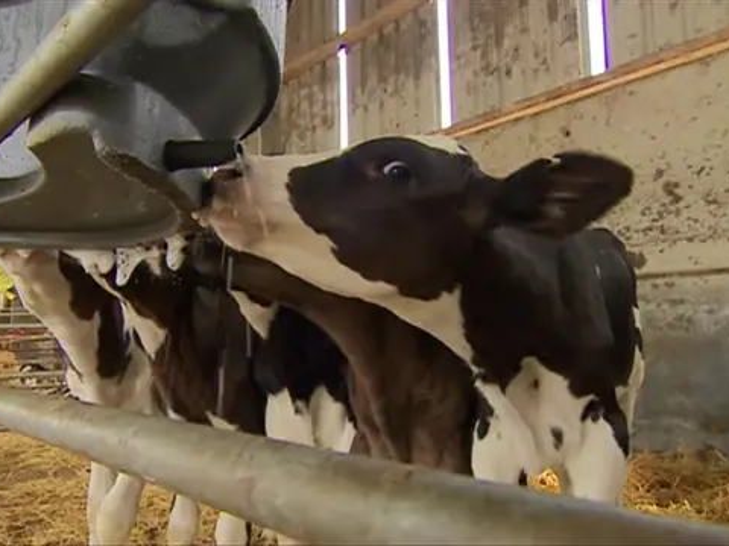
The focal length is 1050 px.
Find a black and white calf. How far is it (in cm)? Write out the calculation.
Pixel: (471, 282)
Edge pixels: (243, 155), (635, 395)
Span in pixels = sqrt((635 - 243)^2 + (395 - 155)^2) = 460 px
Real span: about 58.0 cm
Depth = focal length * real span / span in pixels = 1050 * 58.0 / 460 = 132.4 cm
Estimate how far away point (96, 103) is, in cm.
80.2
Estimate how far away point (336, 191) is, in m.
1.222
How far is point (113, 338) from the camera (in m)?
1.941
